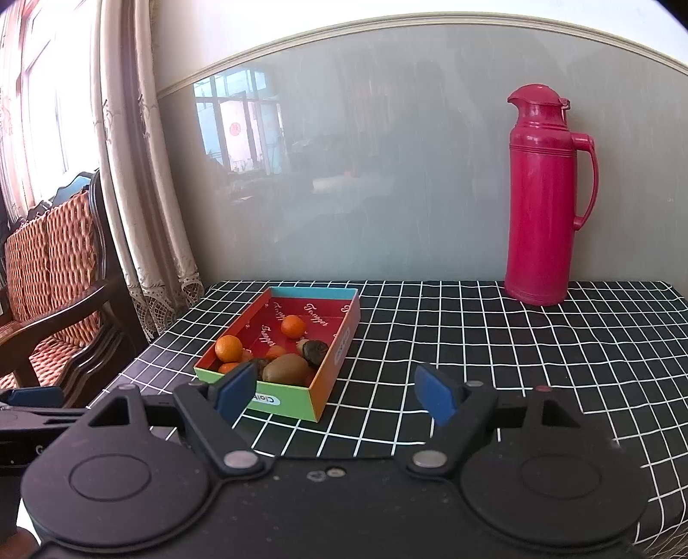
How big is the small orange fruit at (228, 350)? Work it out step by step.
Real span ≈ 3.6 cm
Endpoints: (228, 335), (228, 362)
Span in the image = 362 - 335 = 27 px
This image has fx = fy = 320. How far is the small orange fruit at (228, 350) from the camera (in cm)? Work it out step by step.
Depth = focal length × real span / span in the image = 320 × 3.6 / 27 = 42.7 cm
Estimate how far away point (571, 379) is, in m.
0.331
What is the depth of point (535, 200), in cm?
44.0
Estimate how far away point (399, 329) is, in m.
0.510
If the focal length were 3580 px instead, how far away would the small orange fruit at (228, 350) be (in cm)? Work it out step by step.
Depth = focal length × real span / span in the image = 3580 × 3.6 / 27 = 477.3 cm
